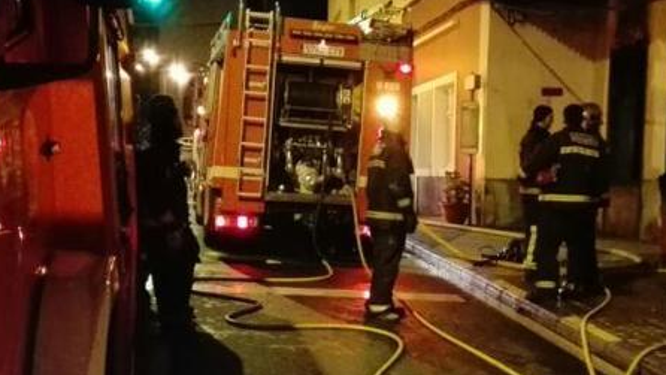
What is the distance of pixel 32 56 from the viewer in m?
3.47

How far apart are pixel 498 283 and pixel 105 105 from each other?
7.46 metres

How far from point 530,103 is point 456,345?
34.9 feet

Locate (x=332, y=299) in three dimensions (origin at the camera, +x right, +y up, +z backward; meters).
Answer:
(-0.01, -1.10, -10.36)

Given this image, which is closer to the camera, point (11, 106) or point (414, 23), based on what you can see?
point (11, 106)

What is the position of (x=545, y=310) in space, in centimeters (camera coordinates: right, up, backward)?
(194, -112, -954)

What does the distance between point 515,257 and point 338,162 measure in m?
2.69

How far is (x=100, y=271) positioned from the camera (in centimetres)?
349

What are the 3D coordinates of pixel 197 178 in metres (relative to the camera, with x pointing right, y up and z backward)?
(-2.19, 0.14, -17.19)

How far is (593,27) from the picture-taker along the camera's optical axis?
1793 cm

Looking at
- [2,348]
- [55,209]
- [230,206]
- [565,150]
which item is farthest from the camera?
[230,206]

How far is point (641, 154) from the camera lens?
1599 centimetres

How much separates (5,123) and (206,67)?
14371mm

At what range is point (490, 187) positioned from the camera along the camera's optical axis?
18372 millimetres

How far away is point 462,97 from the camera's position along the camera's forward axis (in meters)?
20.1

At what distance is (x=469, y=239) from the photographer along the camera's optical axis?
1599 cm

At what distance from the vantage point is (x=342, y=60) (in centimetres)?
1368

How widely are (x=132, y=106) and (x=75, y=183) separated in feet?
10.4

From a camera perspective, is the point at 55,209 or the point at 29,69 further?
the point at 55,209

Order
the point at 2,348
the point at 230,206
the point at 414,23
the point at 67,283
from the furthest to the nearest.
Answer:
the point at 414,23, the point at 230,206, the point at 67,283, the point at 2,348

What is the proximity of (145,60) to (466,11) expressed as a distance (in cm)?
756

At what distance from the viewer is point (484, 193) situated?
724 inches

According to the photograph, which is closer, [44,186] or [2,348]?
[2,348]
